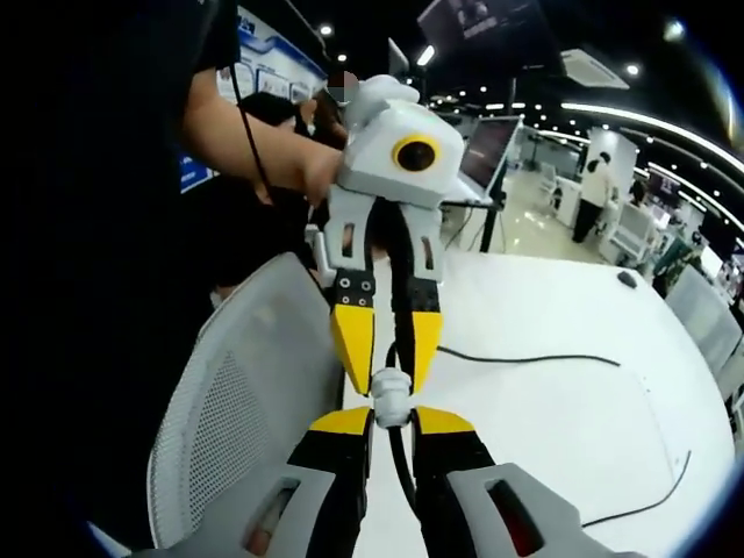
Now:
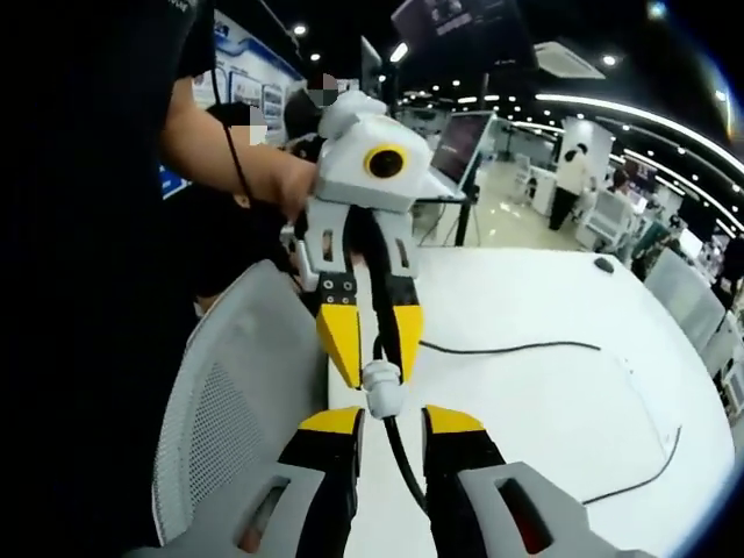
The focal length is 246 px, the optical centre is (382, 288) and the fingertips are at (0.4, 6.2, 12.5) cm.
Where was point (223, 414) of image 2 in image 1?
[232, 410]
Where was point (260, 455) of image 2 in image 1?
[269, 456]
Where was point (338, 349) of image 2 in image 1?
[349, 354]
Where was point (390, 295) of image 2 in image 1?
[410, 299]
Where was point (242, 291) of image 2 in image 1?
[263, 281]
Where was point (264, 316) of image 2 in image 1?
[283, 309]
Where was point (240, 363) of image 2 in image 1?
[254, 357]
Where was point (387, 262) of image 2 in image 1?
[411, 262]
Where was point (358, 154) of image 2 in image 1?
[387, 143]
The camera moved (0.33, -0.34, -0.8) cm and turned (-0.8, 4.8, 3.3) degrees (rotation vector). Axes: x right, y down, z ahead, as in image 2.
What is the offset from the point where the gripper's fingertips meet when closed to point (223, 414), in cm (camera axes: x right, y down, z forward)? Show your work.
Same point in image 1: (232, 410)
Lens distortion: too large to triangulate
Estimated depth ≈ 18.8 cm
Right of the camera ≈ -16.2 cm
Down from the camera ≈ 12.8 cm
Offset = (right, down, depth) − fingertips = (-16.2, 12.8, 18.8) − (0.4, 6.2, 12.5) = (-16.6, 6.6, 6.3) cm
Would closing now pinch that exact spot? no
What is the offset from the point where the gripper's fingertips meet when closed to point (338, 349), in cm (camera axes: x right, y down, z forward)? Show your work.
Same point in image 1: (349, 354)
Lens distortion: small
Without the rotation = (349, 354) rotated by (0.8, -4.8, -3.3) degrees = (332, 354)
Shift in x = 332 − 338 = -6 px, too small to triangulate
Estimated depth ≈ 14.1 cm
Right of the camera = (x − centre x) × depth / focal length = (338 − 382) × 14.1 / 246 = -2.5 cm
Down from the camera = (y − centre y) × depth / focal length = (349 − 288) × 14.1 / 246 = 3.5 cm
Offset = (right, down, depth) − fingertips = (-2.5, 3.5, 14.1) − (0.4, 6.2, 12.5) = (-2.9, -2.7, 1.6) cm
Would closing now pinch that exact spot? no
